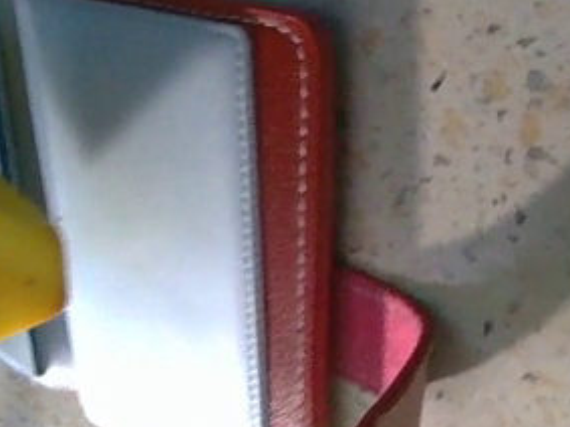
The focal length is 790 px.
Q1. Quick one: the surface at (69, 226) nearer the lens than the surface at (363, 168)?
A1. no

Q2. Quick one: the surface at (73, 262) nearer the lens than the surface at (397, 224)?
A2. no

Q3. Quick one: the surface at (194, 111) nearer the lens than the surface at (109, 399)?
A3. yes

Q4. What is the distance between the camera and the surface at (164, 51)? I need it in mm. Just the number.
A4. 128

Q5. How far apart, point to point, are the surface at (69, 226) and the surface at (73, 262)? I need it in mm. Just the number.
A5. 9

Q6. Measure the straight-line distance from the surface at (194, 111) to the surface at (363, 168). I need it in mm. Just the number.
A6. 29

